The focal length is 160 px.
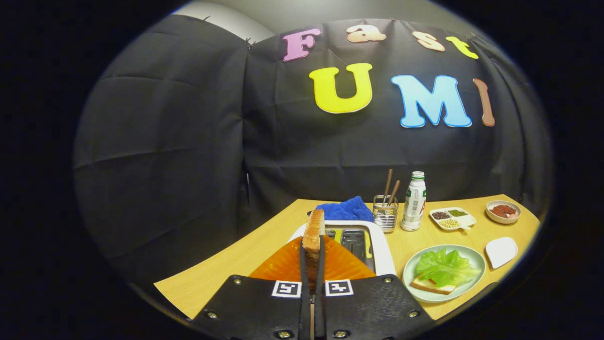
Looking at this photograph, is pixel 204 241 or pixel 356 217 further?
pixel 204 241

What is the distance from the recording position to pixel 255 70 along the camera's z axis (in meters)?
0.85

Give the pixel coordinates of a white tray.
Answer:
[501,250]

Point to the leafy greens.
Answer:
[447,268]

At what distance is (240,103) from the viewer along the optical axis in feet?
2.94

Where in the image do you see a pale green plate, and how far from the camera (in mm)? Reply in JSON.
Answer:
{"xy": [414, 274], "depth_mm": 203}

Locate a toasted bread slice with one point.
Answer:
(315, 231)

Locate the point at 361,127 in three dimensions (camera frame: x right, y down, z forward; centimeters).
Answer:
(26.1, -21.8, 67.8)

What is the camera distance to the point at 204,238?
2.246ft

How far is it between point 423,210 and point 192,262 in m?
1.04

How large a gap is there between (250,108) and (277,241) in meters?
0.85

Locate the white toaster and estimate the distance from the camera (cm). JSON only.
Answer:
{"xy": [381, 251], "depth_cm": 14.0}

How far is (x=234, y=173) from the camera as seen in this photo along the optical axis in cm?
91.5

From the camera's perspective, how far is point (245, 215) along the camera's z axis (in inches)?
40.27

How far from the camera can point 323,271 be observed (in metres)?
0.08

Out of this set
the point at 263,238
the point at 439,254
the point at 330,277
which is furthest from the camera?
the point at 263,238

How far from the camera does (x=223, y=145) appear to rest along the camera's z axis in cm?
82.9

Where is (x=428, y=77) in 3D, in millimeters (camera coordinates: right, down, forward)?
(575, -510, 465)

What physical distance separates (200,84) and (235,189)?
0.72 meters

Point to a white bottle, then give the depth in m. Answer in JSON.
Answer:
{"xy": [414, 201], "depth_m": 0.380}

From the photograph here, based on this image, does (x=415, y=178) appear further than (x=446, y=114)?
No

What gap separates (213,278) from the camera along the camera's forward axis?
0.823 ft

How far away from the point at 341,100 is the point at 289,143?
360 millimetres
